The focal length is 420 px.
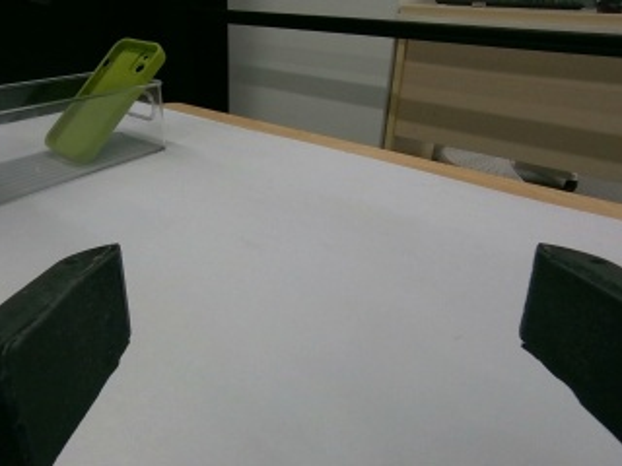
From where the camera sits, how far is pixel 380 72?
146.8 centimetres

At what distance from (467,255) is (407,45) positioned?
4.235 ft

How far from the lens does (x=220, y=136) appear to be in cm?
52.4

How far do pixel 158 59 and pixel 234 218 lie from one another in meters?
0.224

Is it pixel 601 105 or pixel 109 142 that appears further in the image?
pixel 601 105

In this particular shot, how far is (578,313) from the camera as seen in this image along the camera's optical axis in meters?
0.081

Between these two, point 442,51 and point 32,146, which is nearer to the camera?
point 32,146

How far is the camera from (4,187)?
1.125ft

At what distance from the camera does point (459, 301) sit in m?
0.259

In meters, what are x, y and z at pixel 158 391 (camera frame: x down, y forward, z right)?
(0.073, 0.190, -0.070)

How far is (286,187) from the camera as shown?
0.395 metres

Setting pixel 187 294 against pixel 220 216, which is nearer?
pixel 187 294

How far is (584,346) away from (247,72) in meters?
1.839

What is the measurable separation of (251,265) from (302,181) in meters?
0.149

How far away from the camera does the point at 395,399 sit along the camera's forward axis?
0.195 metres

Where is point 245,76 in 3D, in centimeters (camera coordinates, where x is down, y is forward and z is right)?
(-66.1, 176.7, -27.6)

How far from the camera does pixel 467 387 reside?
0.203 m

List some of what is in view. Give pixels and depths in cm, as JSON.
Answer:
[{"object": "ribbed tray floor", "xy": [2, 179], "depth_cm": 34.1}, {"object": "lean", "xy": [102, 98], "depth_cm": 38.9}]
